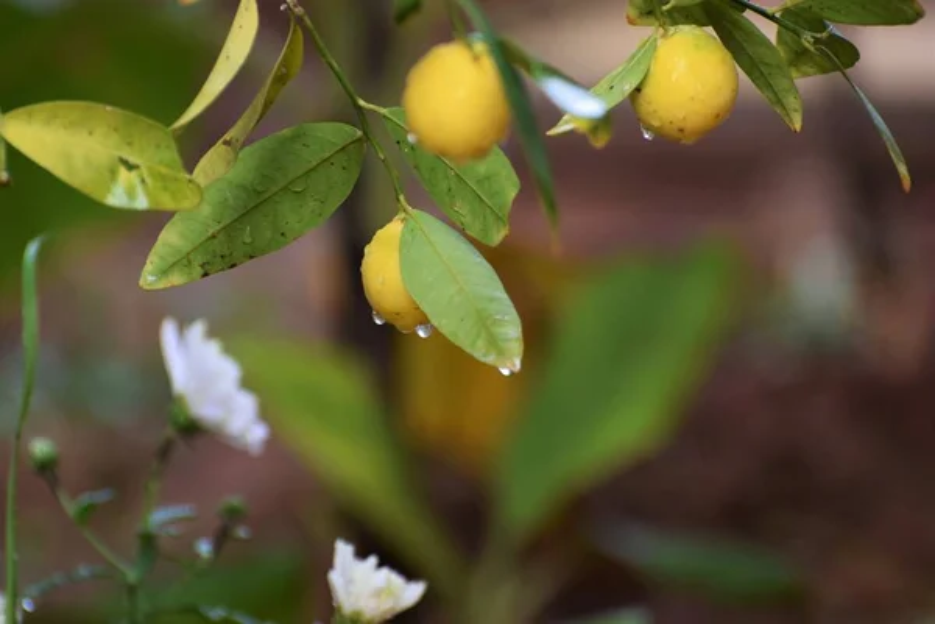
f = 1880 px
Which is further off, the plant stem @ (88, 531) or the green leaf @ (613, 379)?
green leaf

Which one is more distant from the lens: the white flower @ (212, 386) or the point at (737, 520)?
point at (737, 520)

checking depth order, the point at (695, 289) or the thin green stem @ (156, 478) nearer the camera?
thin green stem @ (156, 478)

